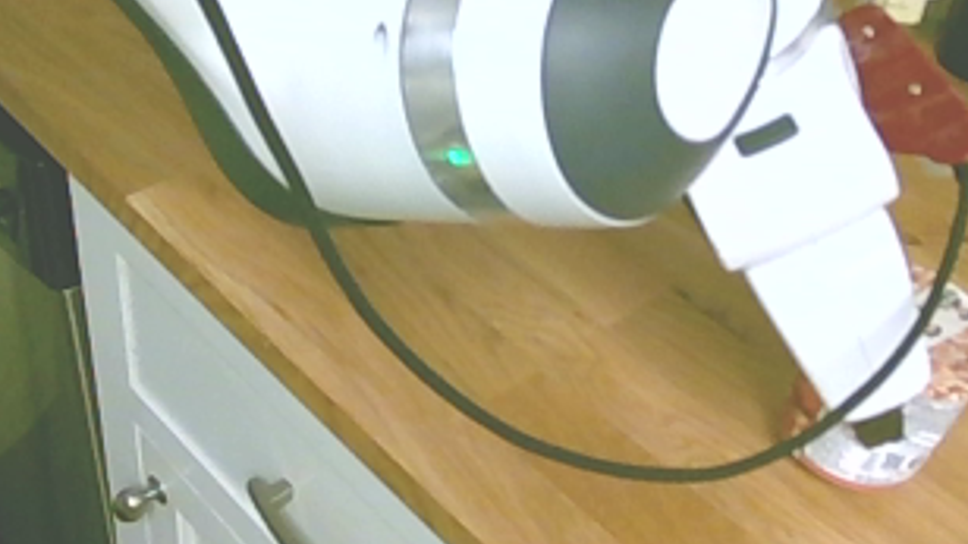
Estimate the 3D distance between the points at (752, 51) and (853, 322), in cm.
11.0
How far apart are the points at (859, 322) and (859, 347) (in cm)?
1.0
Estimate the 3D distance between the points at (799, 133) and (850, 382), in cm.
8.7
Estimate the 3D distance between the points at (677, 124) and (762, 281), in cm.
10.5
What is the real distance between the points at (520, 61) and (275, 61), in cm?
9.0
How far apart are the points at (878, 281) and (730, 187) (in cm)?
5.6
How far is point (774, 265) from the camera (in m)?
0.408
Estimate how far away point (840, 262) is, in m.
0.401
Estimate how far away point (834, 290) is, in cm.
40.2
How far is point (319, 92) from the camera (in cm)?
36.1
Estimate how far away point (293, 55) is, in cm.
36.7
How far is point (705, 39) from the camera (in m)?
0.330
